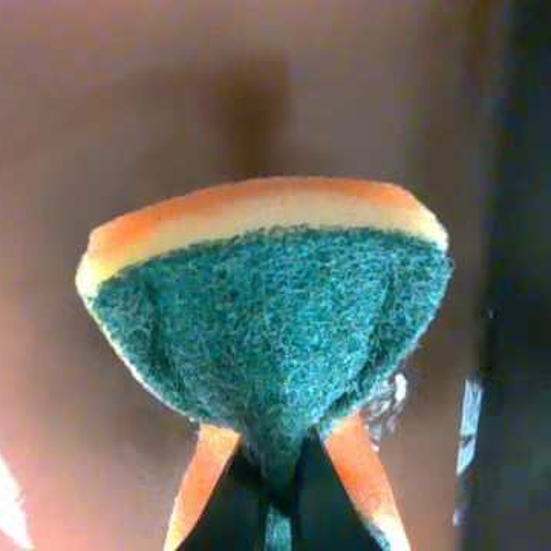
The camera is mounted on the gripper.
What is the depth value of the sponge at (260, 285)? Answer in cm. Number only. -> 6.8
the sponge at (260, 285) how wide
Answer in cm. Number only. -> 5.1
